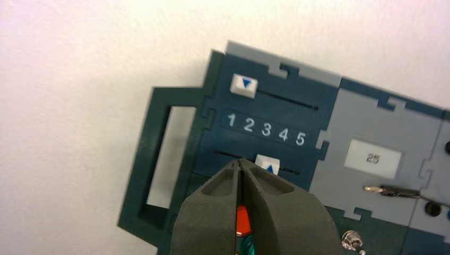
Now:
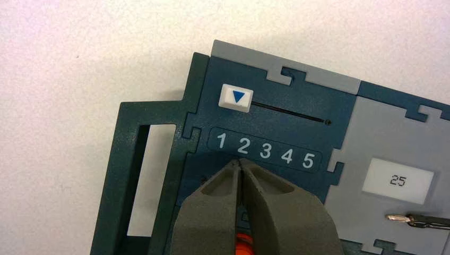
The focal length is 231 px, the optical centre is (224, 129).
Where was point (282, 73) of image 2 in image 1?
[280, 68]
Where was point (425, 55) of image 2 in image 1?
[400, 63]
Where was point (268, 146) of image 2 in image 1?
[268, 126]
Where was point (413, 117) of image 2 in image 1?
[384, 106]
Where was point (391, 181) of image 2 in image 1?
[368, 159]
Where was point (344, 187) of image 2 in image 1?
[329, 162]
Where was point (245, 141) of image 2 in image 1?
[250, 121]
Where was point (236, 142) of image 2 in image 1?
[243, 121]
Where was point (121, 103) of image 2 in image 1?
[153, 88]
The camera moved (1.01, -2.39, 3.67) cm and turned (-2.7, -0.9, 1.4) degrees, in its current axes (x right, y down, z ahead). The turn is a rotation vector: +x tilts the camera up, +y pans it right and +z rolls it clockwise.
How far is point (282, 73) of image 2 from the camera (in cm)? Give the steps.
Match in image 1: (280, 68)
Lens distortion: small
With the camera's turn undone = (280, 68) rotated by (2.7, 0.9, -1.4) degrees = (283, 55)
Shift in y = 55 − 73 = -18 px
Pixels from centre = 55 − 129 = -74 px
Depth = (focal length × move down − pixels from centre × move ahead) / shift = (231 × (-2.39) − (-74) × 3.67) / (-18) = (-552.09 − (-271.58)) / (-18) = -280.51 / (-18) = 15.6 cm
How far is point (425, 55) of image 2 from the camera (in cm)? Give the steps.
Match in image 1: (400, 63)
Lens distortion: small
With the camera's turn undone = (400, 63) rotated by (2.7, 0.9, -1.4) degrees = (407, 46)
Shift in x = 407 − 425 = -18 px
Pixels from centre = 407 − 224 = 183 px
Depth = (focal length × move right − pixels from centre × move ahead) / shift = (231 × 1.01 − 183 × 3.67) / (-18) = (233.31 − 671.61) / (-18) = -438.3 / (-18) = 24.4 cm
